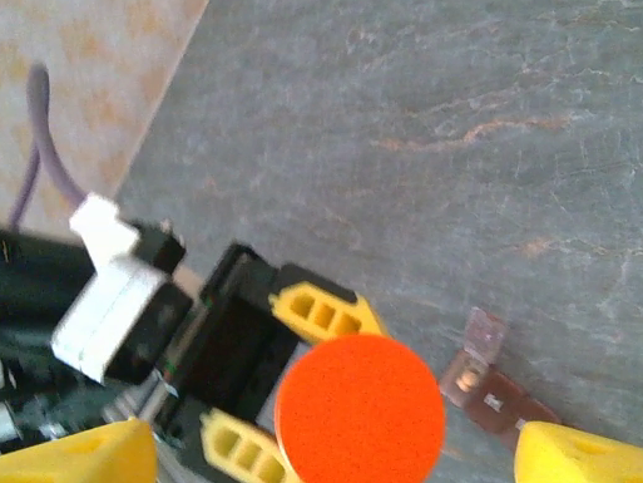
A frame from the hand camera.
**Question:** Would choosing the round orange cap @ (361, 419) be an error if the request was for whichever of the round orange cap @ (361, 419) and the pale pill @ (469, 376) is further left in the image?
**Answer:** No

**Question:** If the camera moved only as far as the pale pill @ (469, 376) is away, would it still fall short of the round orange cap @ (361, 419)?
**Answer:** No

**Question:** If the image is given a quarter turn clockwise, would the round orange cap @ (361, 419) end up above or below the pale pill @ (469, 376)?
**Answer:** Above

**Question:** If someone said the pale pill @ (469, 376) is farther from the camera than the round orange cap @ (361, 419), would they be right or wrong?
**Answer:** Right

